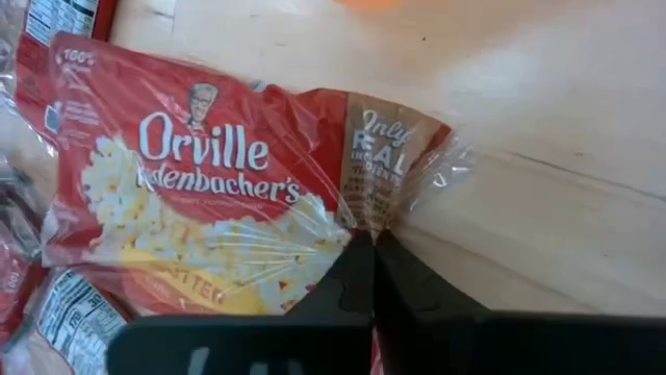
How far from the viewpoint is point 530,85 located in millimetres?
87

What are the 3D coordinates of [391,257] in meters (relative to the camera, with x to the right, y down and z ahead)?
(0.015, 0.017, 0.085)

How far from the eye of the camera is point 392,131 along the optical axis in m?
0.10

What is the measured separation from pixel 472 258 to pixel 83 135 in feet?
0.50

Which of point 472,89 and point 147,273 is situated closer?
point 472,89

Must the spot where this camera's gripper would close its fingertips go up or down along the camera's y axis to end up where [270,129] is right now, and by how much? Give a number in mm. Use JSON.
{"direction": "up", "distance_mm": 38}

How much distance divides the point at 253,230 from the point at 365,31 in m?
0.08

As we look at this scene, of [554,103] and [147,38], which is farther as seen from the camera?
[147,38]

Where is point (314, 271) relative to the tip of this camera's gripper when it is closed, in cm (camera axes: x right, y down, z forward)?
(-1.7, 0.9, 0.3)

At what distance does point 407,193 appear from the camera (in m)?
0.11

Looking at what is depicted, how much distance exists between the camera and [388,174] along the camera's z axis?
10.4 cm

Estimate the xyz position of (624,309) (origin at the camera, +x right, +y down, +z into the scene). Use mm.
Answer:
(72, 30, 83)

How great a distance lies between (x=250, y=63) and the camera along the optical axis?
0.424 ft

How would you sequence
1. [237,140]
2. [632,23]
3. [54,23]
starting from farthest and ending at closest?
[54,23] → [237,140] → [632,23]

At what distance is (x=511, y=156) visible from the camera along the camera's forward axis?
90mm

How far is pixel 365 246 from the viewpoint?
0.303ft

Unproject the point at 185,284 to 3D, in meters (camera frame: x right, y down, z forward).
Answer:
(-0.057, 0.037, 0.129)

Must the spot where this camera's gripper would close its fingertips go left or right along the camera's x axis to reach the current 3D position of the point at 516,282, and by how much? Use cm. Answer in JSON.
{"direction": "right", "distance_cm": 4.0}

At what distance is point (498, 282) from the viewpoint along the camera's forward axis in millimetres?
96

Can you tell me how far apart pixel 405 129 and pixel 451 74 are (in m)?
0.02

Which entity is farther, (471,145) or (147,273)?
(147,273)

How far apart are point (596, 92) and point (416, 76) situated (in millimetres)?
45

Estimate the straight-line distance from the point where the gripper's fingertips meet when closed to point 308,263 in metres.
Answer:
0.02

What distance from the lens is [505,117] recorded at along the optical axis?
0.09m

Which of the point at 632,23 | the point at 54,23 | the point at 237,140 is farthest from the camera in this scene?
the point at 54,23

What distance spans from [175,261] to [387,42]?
0.11 metres
